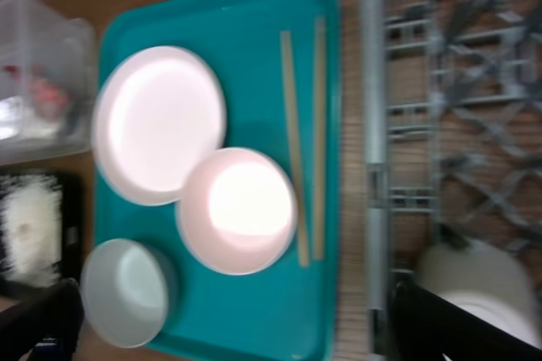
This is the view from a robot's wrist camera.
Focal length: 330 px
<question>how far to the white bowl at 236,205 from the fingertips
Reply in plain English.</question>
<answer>Straight-line range from the fingertips to the white bowl at 236,205: 0.253 metres.</answer>
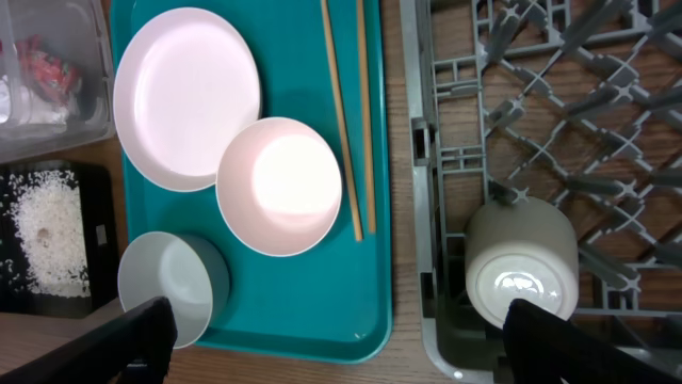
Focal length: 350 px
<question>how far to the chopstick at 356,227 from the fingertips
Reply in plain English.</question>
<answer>Straight-line range from the fingertips to the chopstick at 356,227: 0.225 metres.</answer>
